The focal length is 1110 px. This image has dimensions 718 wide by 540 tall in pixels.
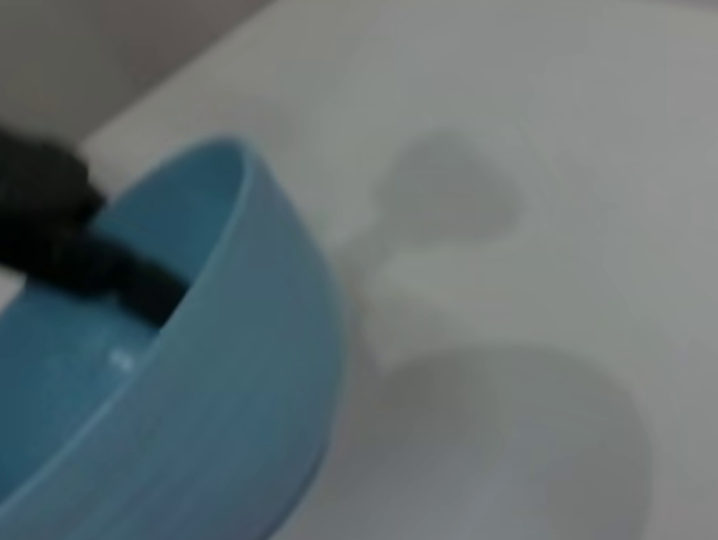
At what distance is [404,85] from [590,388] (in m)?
0.266

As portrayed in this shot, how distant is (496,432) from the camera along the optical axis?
0.373 m

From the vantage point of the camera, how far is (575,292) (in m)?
0.409

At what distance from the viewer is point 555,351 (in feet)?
1.279

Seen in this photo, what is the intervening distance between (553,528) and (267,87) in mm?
398

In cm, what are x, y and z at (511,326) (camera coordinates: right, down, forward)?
(5.7, 2.1, 41.0)

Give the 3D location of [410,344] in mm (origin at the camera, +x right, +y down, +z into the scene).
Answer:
(20, 29, 428)

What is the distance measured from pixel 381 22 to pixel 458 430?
0.344 metres

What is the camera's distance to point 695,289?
384mm

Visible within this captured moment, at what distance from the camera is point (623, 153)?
0.462 m

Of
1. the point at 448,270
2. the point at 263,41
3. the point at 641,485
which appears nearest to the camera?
the point at 641,485

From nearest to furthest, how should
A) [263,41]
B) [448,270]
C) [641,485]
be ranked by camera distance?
[641,485], [448,270], [263,41]

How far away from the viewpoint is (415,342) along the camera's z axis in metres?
0.428

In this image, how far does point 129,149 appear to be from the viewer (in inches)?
27.06

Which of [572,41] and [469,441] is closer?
[469,441]

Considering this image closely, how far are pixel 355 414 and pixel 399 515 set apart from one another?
5.7 centimetres

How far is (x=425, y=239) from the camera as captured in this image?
0.478 m

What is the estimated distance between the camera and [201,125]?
26.29 inches

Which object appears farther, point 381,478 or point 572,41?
point 572,41

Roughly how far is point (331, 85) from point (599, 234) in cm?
24.5

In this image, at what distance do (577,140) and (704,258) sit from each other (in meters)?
0.107

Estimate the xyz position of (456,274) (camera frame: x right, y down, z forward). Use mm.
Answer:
(40, 2, 450)

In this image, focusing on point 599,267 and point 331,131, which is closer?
point 599,267
